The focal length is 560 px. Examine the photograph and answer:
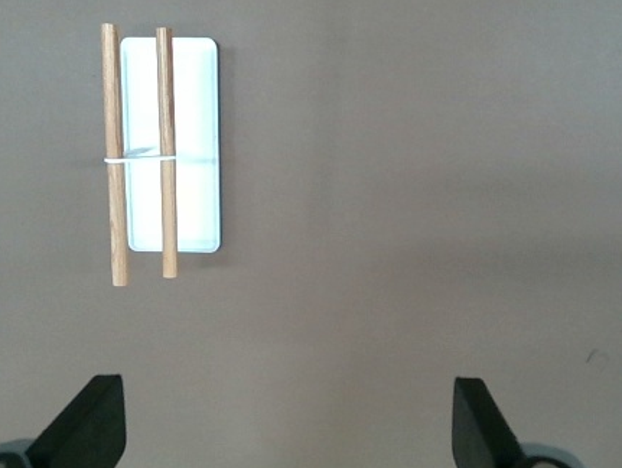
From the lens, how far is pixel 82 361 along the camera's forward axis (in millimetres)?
696

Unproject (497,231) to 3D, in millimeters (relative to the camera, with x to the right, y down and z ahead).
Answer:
(217, -3, 646)

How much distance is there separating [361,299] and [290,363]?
0.117 m

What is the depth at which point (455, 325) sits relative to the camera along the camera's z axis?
67.2 centimetres

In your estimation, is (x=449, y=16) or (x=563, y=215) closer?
(x=449, y=16)

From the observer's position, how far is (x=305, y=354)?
686mm

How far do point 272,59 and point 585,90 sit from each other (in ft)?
1.156

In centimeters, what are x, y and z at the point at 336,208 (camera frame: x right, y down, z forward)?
(3.0, -3.0, 64.6)

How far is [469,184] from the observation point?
0.635 meters

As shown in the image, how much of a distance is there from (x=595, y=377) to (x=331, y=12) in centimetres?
53.5

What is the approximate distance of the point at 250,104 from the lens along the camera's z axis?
62.3cm

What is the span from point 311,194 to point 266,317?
0.157m

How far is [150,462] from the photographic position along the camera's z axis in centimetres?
72.3

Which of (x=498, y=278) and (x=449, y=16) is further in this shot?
(x=498, y=278)

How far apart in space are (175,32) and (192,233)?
22.6 centimetres

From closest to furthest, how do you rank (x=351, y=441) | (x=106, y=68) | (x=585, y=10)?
(x=106, y=68), (x=585, y=10), (x=351, y=441)

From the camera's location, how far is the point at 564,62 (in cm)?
60.4

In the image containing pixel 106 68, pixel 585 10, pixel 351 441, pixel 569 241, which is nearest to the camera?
pixel 106 68

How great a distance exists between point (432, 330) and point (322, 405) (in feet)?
0.536

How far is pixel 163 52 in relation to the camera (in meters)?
0.511

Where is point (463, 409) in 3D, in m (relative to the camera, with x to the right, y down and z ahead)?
(0.038, 0.043, 0.140)

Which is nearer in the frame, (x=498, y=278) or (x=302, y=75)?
(x=302, y=75)

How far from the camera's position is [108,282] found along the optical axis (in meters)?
0.674
